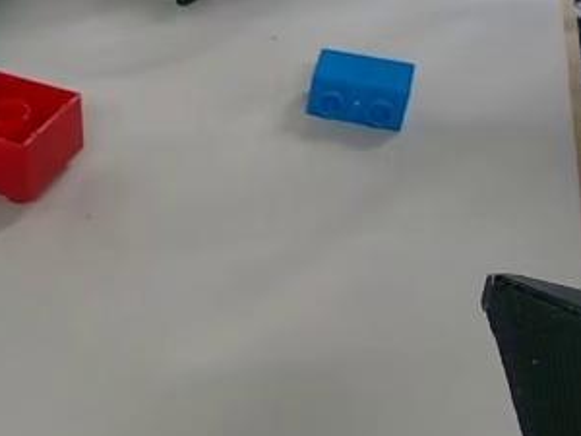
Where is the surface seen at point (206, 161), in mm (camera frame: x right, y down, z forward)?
(-26, -17, 230)

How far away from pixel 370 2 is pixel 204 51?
0.080 meters

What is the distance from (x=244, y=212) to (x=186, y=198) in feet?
0.056

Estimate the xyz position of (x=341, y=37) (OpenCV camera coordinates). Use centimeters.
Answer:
(1.9, -6.8, 29.8)

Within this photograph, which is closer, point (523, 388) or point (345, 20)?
point (523, 388)

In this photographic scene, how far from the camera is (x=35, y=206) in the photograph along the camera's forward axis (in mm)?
206

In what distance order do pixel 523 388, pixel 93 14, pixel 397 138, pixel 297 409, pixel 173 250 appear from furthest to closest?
pixel 93 14 > pixel 397 138 > pixel 173 250 > pixel 297 409 > pixel 523 388

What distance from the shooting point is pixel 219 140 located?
9.40 inches

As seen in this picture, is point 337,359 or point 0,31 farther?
point 0,31

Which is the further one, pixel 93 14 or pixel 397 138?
pixel 93 14

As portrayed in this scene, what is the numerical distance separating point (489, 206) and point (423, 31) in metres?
0.105

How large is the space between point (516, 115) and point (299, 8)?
0.098 metres

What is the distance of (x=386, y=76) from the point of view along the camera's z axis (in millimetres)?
251

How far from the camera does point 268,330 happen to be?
17.9cm

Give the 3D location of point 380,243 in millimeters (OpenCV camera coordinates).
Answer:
(23, 7, 209)

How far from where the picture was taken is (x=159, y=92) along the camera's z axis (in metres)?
0.257

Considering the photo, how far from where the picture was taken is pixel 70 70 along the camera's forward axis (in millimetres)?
262

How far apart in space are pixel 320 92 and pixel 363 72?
1.5 cm

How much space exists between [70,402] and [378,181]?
0.377 ft

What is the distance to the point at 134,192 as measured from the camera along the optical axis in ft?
0.704

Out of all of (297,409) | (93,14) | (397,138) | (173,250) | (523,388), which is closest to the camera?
(523,388)

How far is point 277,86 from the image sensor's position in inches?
10.53

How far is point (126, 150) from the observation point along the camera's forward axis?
23.0 centimetres
